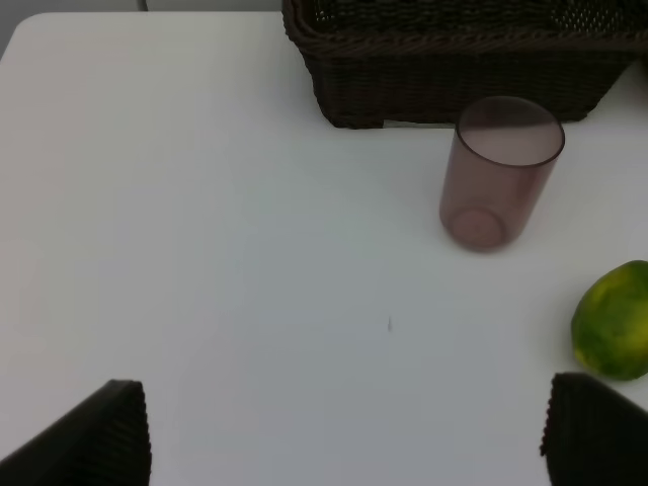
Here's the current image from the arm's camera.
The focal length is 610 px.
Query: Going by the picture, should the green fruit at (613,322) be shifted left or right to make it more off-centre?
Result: right
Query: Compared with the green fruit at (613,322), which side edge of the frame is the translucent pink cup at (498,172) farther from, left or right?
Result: right
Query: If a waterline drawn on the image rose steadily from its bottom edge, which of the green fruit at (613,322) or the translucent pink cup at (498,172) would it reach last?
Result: the translucent pink cup
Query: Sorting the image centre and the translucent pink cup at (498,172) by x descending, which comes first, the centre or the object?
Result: the object
